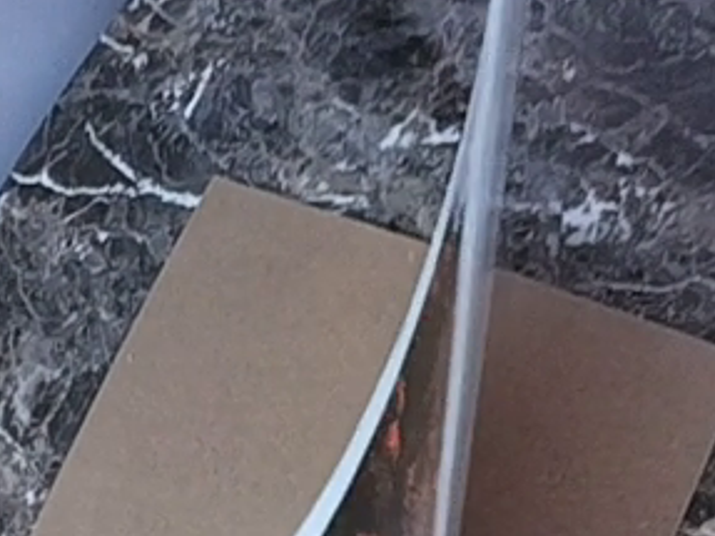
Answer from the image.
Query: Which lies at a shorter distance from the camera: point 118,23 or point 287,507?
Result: Point 287,507.
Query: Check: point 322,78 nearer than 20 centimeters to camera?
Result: No.
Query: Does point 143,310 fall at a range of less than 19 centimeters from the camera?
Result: No.
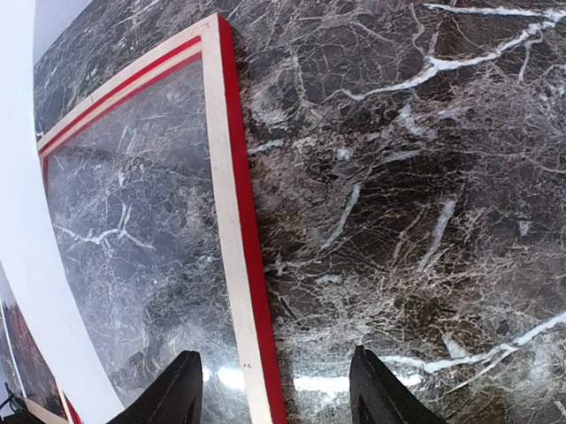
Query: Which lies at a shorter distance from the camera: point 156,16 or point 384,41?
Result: Point 384,41.
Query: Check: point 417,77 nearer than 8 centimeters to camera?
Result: No.
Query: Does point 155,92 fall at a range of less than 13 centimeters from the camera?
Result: No.
